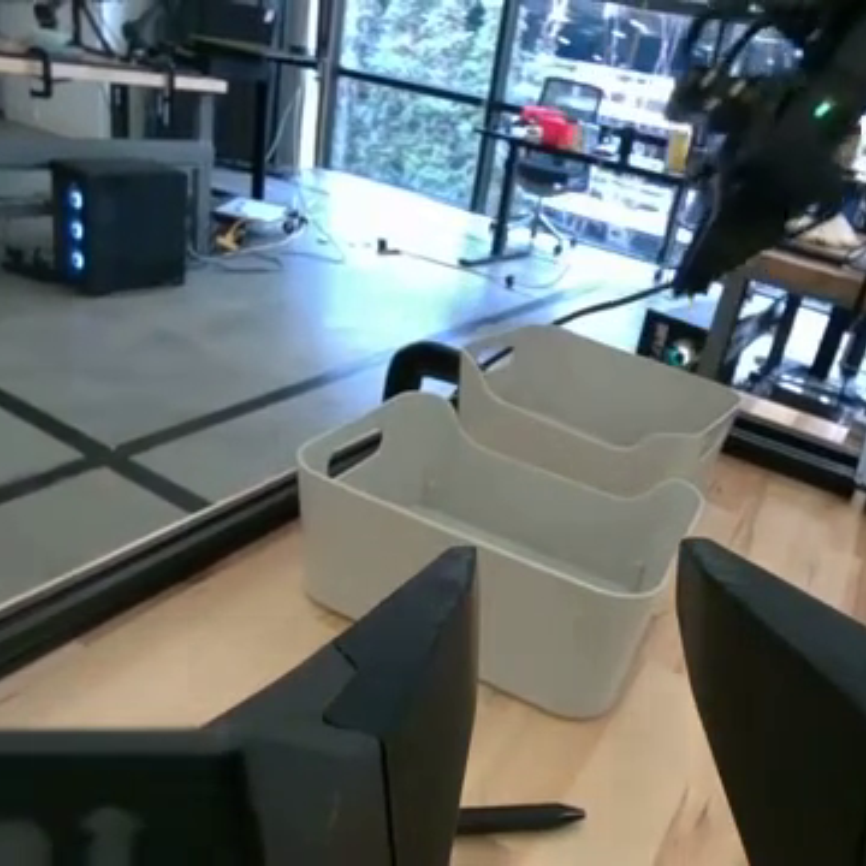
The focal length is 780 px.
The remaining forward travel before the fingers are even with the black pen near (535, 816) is 0.145 m.
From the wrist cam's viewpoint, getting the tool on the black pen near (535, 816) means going down.
